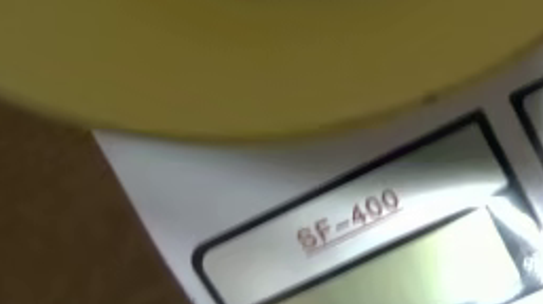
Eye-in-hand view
The 3D distance between the spot at <398, 3> and the spot at <451, 184> comes to 5.1 centimetres.
The distance from the camera to the spot at <39, 72> is 8.2 centimetres.
The distance between the lens and the spot at <451, 184> is 13.4 centimetres.
The range from the camera to the spot at <273, 216> is 14.3 centimetres.
The extra depth of the spot at <119, 271> over the spot at <1, 91> is 10.0 centimetres.
Of the two, the spot at <315, 169> and the spot at <398, 3>, the one nearest the camera is the spot at <398, 3>.
The distance from the spot at <39, 72> to the spot at <119, 271> is 10.5 centimetres.
The straight-line distance between the spot at <273, 216> and the spot at <1, 91> is 7.3 centimetres.
